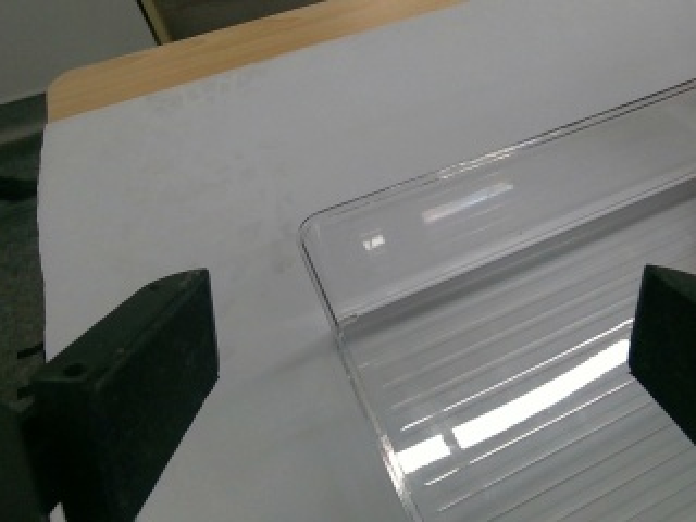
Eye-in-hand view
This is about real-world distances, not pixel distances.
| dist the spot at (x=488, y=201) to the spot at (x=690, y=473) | 6.1 inches |
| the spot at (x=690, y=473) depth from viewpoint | 6.9 inches |
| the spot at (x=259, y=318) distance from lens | 9.3 inches |
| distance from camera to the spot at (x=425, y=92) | 12.6 inches |
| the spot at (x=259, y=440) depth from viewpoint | 8.0 inches |
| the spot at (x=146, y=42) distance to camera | 51.3 inches |
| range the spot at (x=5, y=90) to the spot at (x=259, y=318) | 56.1 inches |
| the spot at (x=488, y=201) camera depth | 10.3 inches |
